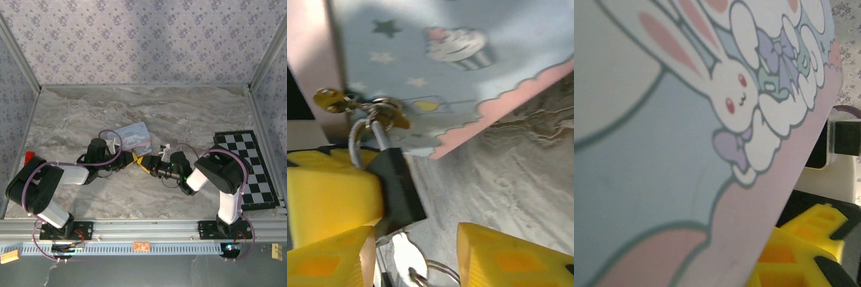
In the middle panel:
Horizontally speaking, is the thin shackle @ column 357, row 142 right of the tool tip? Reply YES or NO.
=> NO
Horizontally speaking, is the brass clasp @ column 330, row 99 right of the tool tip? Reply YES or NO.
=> NO
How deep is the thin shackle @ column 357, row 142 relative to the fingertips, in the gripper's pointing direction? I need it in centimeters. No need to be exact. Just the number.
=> 4
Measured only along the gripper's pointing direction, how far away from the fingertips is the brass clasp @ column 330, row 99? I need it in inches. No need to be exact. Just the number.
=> 1
